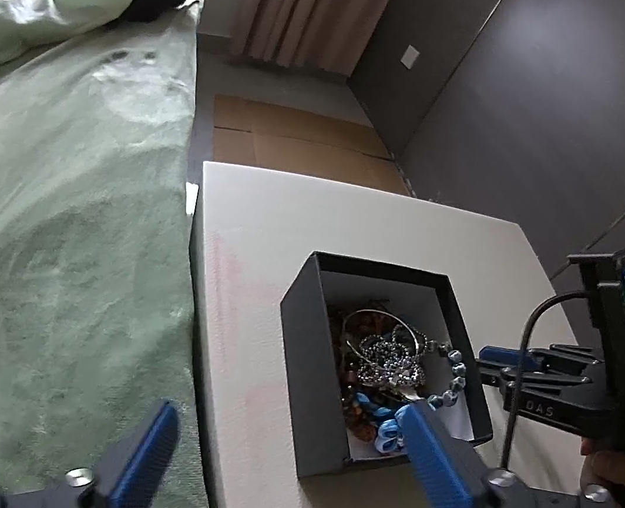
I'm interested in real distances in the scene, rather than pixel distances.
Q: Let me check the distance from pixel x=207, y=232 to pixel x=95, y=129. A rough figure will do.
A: approximately 7 in
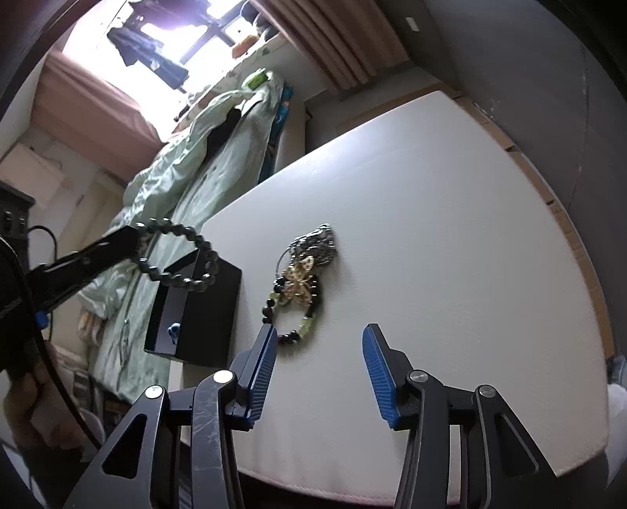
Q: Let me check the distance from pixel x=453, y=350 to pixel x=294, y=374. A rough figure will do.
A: approximately 4 in
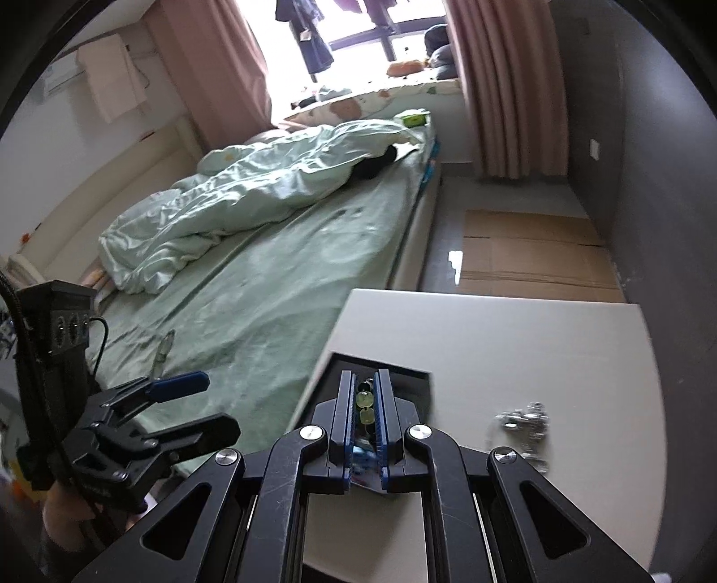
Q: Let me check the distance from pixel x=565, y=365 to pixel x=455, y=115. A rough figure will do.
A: approximately 62 in
